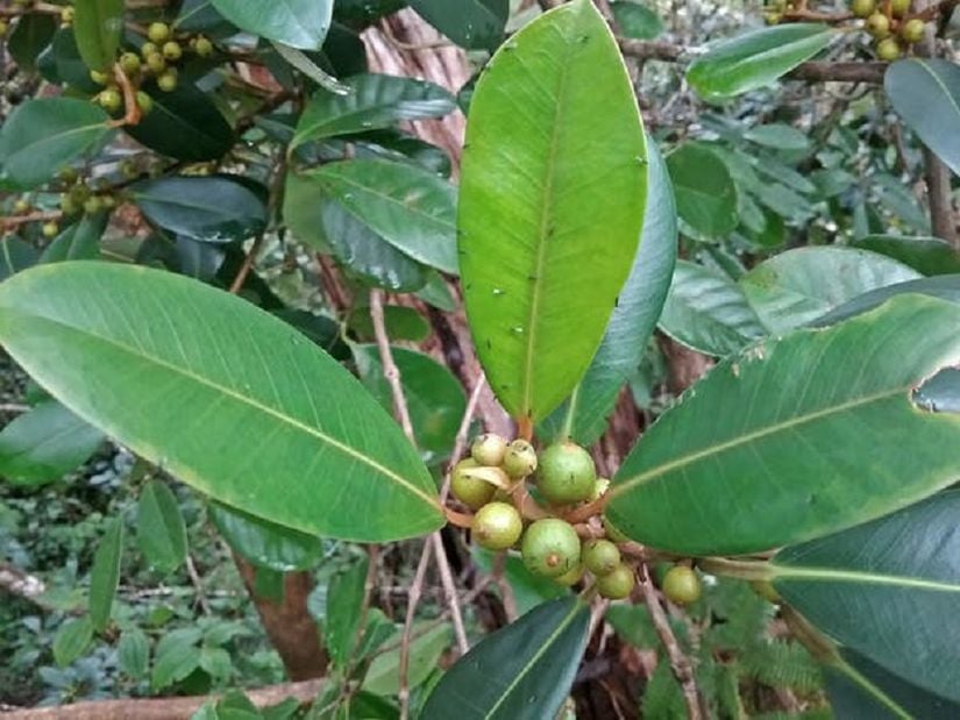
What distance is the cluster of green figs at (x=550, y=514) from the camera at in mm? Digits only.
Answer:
365
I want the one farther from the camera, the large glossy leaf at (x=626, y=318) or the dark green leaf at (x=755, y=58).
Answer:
dark green leaf
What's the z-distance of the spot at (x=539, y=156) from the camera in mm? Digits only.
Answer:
345
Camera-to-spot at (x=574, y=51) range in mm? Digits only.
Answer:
333
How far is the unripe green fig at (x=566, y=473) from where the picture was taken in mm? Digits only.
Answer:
358
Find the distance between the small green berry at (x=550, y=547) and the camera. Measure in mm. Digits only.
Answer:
349
